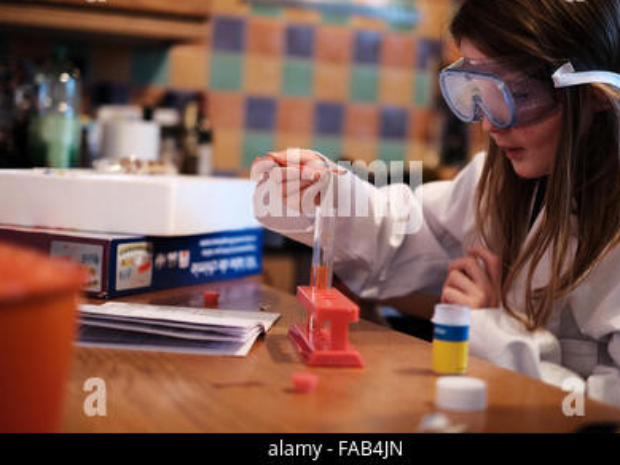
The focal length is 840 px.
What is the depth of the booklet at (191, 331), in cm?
97.3
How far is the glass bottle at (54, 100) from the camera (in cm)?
197.5
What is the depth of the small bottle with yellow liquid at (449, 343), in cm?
86.9
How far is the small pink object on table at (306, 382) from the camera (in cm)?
77.9
